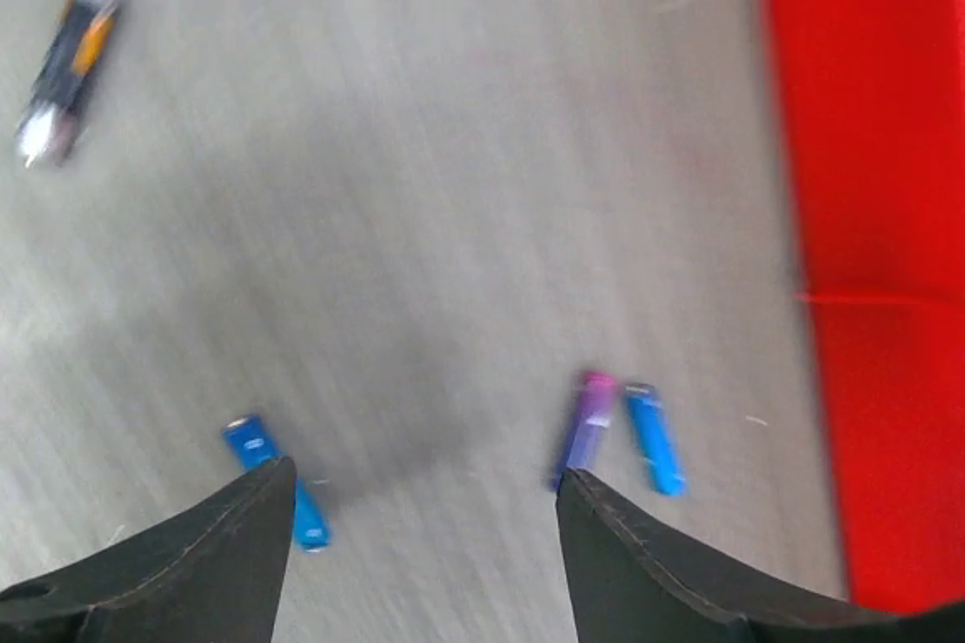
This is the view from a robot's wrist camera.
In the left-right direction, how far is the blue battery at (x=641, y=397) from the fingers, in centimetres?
It comes to 7.3 cm to the right.
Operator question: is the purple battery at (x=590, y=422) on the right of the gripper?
yes
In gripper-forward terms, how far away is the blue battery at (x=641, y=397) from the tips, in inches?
About 2.4 in.
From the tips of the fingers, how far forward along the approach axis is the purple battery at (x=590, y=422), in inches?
Estimated 1.9 in.
